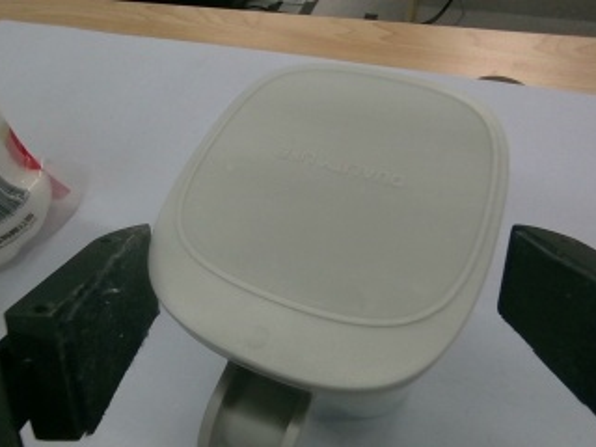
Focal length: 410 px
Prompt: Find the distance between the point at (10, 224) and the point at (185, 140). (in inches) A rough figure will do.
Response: 4 in.

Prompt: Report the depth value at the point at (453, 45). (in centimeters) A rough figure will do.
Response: 33 cm.

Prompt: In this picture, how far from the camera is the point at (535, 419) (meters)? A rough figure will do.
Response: 0.16 m.

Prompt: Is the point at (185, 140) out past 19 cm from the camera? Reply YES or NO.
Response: YES.

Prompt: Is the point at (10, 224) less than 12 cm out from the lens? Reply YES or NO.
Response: NO.

